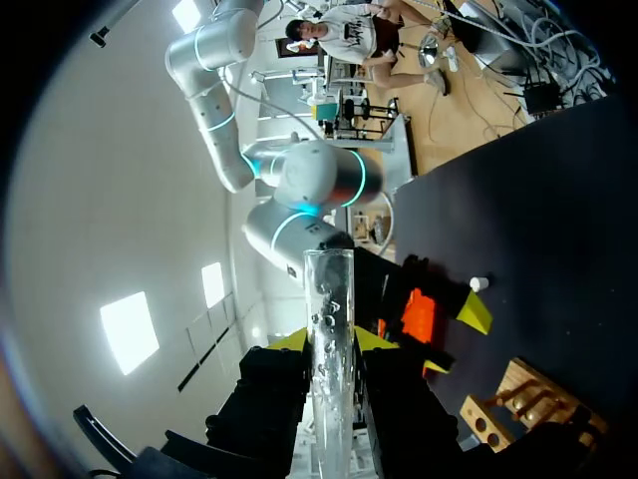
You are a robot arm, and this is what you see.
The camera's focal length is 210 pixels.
Q: Using depth, how far is the surface at (401,294) from the surface at (248,257) in cm? Number only.
A: 468
Q: Which has the larger depth value, the surface at (248,257) or the surface at (401,294)?
A: surface at (248,257)
Q: Depth comparison between the surface at (426,88) and the surface at (215,401): which is farther?
A: surface at (215,401)
Q: Tell me the distance from the viewpoint to the surface at (246,376). (Unit: cm) Number only.
A: 7
Q: How far off is the surface at (324,241) from whoever took this picture in cm? Number only.
A: 26
Q: How far away does the surface at (382,124) sit from the point where this was shot in cm? Number only.
A: 260
